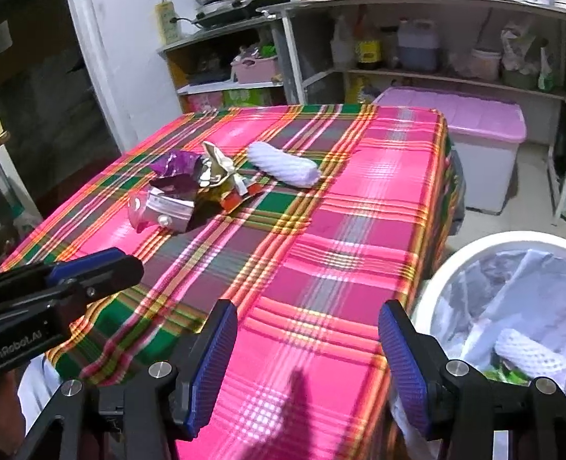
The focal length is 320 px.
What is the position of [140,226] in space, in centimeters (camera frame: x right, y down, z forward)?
(-17.6, -0.4, 36.3)

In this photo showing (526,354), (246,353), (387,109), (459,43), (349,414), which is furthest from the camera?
(459,43)

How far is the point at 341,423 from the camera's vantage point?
155 millimetres

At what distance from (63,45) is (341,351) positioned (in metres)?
3.703

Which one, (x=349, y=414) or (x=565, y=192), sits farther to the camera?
(x=565, y=192)

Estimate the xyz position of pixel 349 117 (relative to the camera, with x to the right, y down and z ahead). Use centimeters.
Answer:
(10.6, -18.4, 48.5)

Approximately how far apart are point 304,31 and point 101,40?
92.2cm

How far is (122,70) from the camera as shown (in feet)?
4.014

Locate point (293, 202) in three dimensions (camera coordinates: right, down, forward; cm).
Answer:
(1.1, -2.9, 33.3)

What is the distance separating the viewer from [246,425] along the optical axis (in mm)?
165

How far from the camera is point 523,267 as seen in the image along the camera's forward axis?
0.257 meters

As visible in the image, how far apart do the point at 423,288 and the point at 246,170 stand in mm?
269

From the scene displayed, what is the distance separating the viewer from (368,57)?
1144mm

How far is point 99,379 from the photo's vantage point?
20.2cm

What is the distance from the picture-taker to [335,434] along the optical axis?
0.495 feet

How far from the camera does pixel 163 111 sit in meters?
1.466

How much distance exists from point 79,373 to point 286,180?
286mm

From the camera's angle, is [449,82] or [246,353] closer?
[246,353]

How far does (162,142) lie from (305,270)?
1.580 ft

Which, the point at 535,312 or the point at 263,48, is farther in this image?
the point at 263,48

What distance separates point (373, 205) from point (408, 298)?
11.2 cm

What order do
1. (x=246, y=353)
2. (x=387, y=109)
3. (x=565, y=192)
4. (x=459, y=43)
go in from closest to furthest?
(x=246, y=353) < (x=387, y=109) < (x=565, y=192) < (x=459, y=43)

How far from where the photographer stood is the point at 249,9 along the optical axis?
1.010 metres
